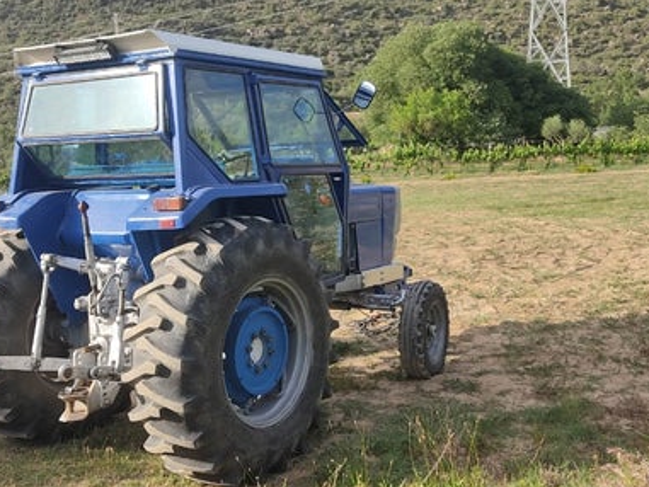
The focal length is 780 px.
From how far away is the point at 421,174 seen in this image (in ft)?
133

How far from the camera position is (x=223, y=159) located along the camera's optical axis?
4891 millimetres

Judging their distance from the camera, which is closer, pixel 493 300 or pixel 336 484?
pixel 336 484

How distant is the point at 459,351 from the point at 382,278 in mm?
1269

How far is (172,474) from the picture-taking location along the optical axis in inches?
180

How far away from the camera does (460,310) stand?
8.96 metres

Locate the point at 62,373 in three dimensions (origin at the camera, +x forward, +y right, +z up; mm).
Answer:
(4079, -1365, -678)

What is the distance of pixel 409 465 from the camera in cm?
456

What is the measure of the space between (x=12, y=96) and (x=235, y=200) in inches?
3158

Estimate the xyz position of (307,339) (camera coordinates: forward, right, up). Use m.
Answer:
(4.84, -0.11, -0.60)

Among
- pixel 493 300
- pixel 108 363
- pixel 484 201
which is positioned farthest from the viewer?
pixel 484 201

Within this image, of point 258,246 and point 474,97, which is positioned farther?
point 474,97

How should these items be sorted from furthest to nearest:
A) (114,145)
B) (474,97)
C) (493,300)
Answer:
1. (474,97)
2. (493,300)
3. (114,145)

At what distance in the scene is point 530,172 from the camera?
36.4 metres

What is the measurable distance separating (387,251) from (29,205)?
3.30m

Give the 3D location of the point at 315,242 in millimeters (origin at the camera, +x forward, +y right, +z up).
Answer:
(5861, -64, 6)

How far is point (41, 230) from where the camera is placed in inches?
189

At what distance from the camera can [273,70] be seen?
538 centimetres

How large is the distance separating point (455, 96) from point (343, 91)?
1737 centimetres

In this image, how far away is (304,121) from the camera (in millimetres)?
5717

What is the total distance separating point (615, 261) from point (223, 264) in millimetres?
8860

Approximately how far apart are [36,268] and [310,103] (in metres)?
2.27

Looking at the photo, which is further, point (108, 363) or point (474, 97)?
point (474, 97)
